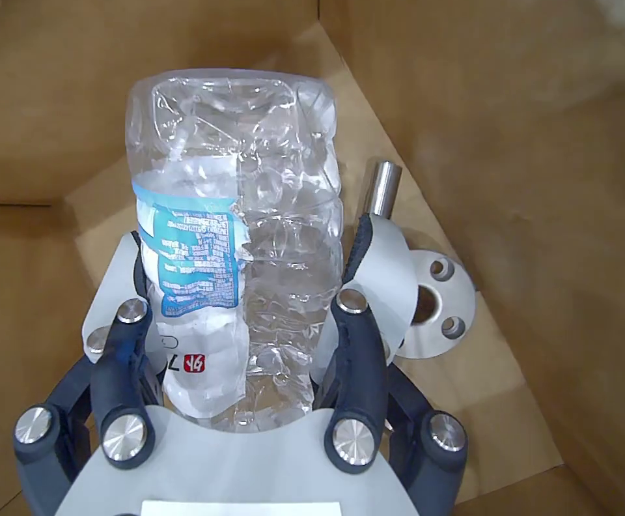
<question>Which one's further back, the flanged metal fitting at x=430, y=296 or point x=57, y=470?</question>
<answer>the flanged metal fitting at x=430, y=296</answer>
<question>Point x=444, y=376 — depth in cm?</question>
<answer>around 20.1 centimeters</answer>
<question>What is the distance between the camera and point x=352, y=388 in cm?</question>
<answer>around 8.5 centimeters</answer>
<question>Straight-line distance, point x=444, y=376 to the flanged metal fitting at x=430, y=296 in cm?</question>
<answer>around 5.7 centimeters</answer>
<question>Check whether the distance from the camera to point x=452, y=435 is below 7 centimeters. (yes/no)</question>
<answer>no</answer>
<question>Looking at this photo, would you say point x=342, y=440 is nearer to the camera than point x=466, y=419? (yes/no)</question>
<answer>yes</answer>
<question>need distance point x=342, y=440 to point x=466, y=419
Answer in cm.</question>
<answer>around 15.8 centimeters</answer>
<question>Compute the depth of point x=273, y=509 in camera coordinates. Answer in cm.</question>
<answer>around 7.2 centimeters</answer>
